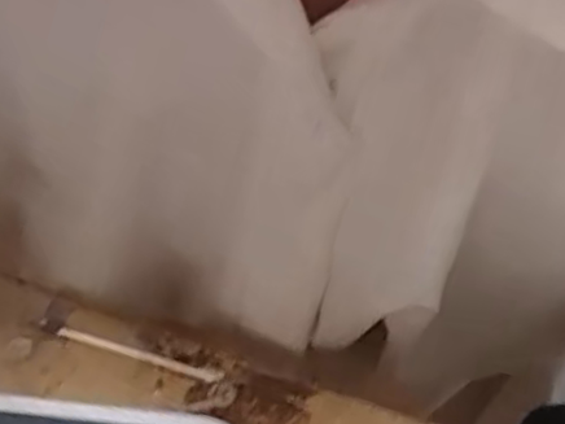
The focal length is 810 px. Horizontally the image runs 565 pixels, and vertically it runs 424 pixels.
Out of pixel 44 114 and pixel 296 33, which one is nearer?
pixel 296 33

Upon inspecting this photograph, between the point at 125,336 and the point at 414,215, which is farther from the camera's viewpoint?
the point at 125,336

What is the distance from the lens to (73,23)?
9.73 inches

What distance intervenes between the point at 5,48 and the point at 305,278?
125 millimetres

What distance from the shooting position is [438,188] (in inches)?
9.64

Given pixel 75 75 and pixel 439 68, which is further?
pixel 75 75

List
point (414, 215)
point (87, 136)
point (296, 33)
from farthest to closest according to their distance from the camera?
1. point (87, 136)
2. point (414, 215)
3. point (296, 33)

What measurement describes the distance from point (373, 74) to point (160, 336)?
5.19 inches

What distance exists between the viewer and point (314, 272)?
0.278m

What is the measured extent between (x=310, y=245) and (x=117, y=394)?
0.298ft

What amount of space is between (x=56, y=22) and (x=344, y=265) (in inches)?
4.70

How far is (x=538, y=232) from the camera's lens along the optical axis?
0.870 feet

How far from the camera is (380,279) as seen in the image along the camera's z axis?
0.265 m

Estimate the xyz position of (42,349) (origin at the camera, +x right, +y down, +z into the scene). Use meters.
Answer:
(-0.090, 0.051, 0.299)

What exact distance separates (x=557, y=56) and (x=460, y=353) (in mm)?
150

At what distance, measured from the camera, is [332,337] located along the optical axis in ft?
0.972

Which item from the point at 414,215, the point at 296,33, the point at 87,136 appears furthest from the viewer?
the point at 87,136

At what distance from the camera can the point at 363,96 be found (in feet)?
0.787

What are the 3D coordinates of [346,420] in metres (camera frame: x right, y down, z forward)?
(0.023, 0.075, 0.288)

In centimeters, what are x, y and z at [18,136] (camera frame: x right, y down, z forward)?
(-9.6, -2.7, 29.4)

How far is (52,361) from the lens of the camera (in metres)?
0.298

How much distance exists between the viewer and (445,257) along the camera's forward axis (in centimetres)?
25.9
